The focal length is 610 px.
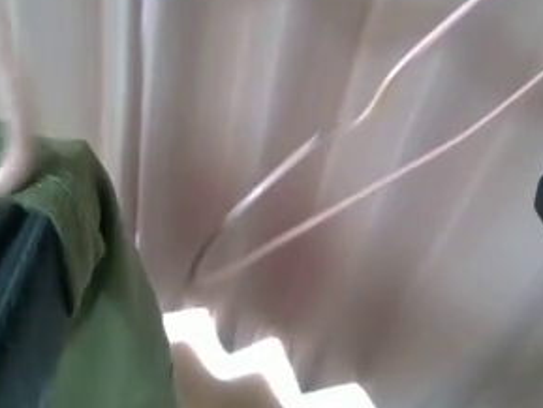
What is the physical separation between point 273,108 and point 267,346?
1.631 ft

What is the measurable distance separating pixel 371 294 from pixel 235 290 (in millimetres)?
242

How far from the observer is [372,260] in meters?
0.822

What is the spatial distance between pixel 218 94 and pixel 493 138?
32.4 centimetres

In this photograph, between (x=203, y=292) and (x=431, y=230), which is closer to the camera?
(x=431, y=230)

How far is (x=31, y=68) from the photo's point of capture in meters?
0.821

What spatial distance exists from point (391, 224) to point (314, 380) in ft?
1.376

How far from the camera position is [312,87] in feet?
2.238

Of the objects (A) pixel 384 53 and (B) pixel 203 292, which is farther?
(B) pixel 203 292

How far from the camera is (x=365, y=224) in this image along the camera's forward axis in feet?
2.587

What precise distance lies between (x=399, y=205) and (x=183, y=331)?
1.869 ft

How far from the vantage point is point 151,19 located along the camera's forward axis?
0.707 meters

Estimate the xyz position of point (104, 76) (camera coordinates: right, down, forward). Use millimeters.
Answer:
(-216, -166, 795)

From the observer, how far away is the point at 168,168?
87.7 cm

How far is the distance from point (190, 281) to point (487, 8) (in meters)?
0.656

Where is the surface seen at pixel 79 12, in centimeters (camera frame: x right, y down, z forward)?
(-22.9, -23.0, 73.3)

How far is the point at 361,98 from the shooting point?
671mm

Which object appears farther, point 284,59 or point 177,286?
point 177,286

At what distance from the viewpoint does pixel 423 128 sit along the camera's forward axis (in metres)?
0.661

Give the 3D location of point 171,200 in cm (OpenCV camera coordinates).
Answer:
(-14.8, -0.5, 92.4)

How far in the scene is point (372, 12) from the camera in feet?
1.965
